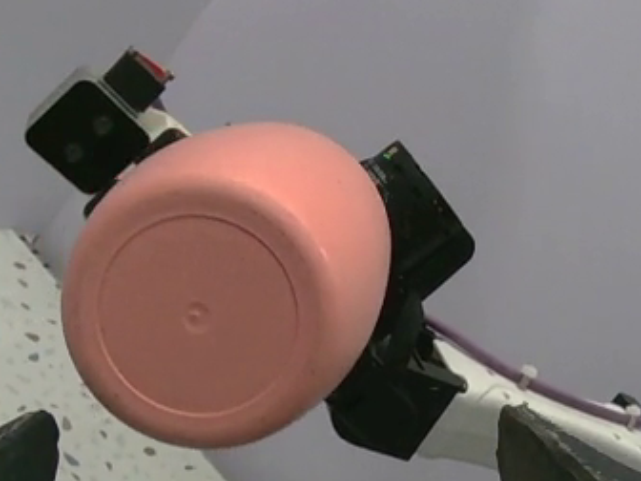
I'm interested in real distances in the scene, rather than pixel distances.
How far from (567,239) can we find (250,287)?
2.526 ft

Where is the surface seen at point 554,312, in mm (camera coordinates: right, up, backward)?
(268, -82, -848)

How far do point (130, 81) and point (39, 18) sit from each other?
1.985ft

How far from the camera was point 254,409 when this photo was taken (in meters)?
0.14

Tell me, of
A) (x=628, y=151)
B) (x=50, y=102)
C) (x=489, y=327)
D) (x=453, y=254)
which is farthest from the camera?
(x=489, y=327)

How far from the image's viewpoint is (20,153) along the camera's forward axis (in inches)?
39.00

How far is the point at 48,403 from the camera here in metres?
0.83

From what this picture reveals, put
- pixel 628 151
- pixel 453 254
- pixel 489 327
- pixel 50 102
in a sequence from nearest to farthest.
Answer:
1. pixel 50 102
2. pixel 453 254
3. pixel 628 151
4. pixel 489 327

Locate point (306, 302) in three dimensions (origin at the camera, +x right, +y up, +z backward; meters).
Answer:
(-0.003, -0.011, -0.132)

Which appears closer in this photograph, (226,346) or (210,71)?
(226,346)

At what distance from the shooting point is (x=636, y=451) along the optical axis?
466 mm

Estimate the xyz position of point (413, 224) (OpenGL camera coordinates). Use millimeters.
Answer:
(45, 7, -361)

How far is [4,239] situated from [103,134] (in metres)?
0.80

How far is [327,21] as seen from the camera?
975mm

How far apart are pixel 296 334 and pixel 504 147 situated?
785 millimetres

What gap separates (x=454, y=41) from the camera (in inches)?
35.62

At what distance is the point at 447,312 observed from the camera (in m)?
0.89

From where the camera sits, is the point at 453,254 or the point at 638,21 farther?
the point at 638,21

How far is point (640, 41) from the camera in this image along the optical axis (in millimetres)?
821

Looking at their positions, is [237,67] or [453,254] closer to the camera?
[453,254]

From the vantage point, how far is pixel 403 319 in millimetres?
381

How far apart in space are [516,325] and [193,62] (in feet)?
1.86

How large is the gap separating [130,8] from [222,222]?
2.937 feet
